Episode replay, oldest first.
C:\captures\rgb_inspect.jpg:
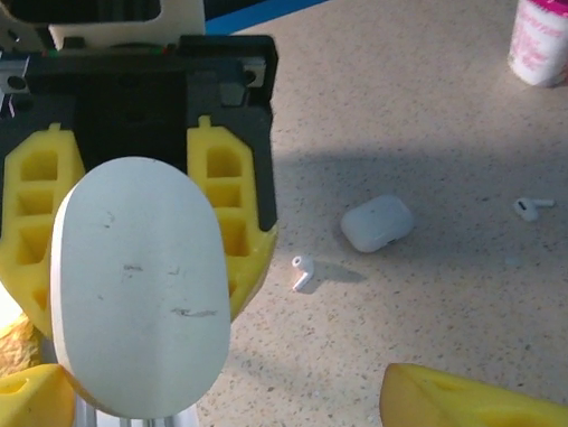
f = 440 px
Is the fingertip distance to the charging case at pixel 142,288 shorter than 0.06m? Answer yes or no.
Yes

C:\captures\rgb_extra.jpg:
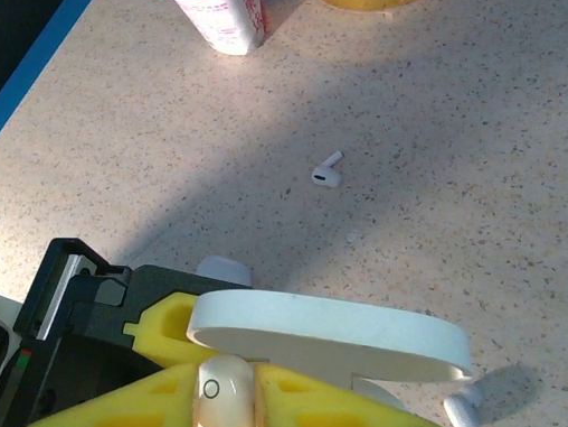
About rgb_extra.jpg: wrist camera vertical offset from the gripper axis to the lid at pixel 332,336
0.019m up

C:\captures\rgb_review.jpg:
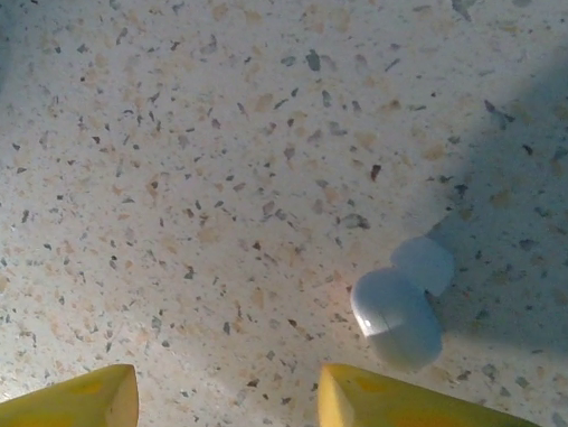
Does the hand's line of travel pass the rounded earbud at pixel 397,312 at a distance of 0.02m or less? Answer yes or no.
No

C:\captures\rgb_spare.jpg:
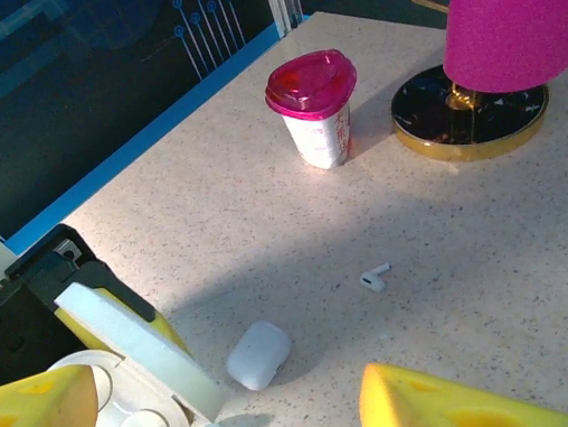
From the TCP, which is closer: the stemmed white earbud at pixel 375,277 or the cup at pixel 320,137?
The stemmed white earbud

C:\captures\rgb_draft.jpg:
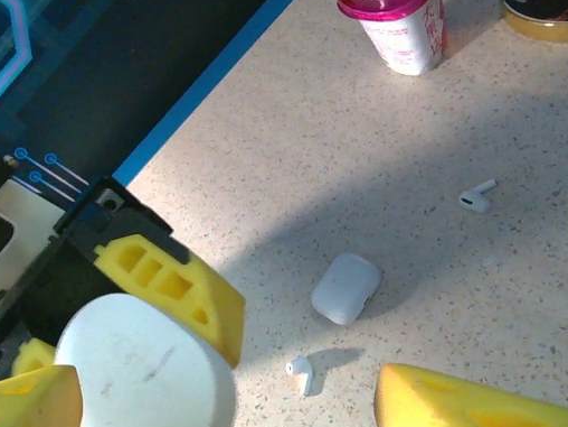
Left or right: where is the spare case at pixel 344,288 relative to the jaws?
Right

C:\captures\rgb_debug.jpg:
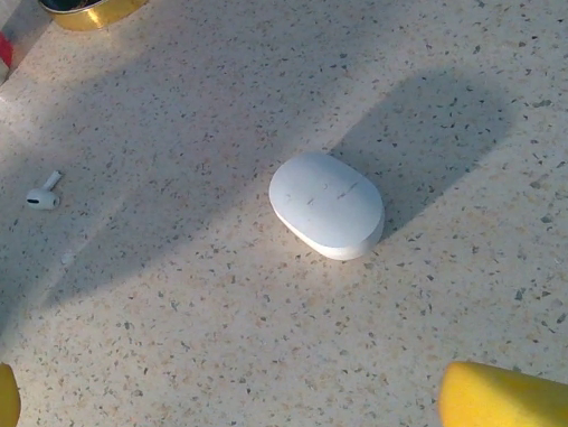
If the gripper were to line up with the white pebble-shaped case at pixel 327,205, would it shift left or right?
Right

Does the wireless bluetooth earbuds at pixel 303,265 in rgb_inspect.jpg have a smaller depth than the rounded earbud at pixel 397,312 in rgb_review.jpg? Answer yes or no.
No

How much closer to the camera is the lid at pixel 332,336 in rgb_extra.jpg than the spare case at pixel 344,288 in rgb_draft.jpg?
0.289m

